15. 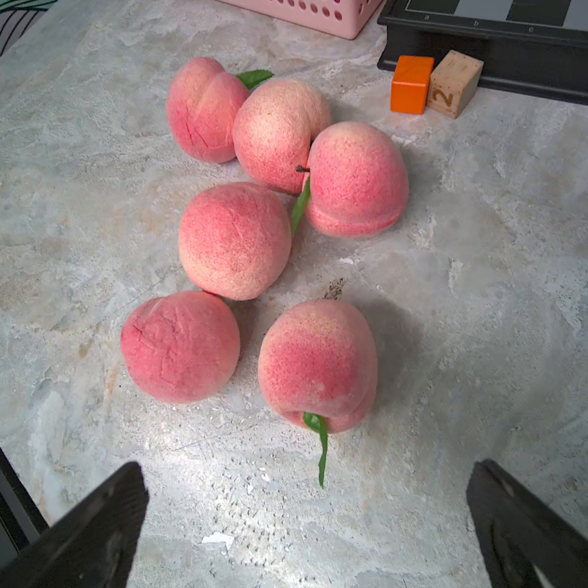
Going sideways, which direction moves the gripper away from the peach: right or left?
Right.
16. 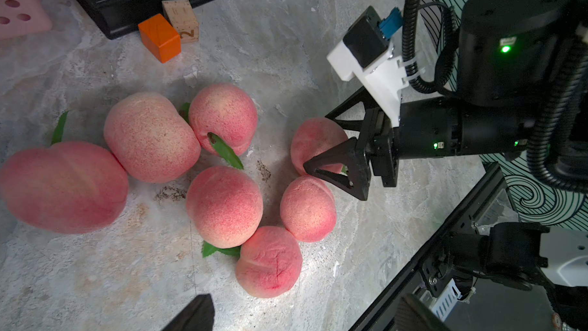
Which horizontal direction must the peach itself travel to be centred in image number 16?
Right.
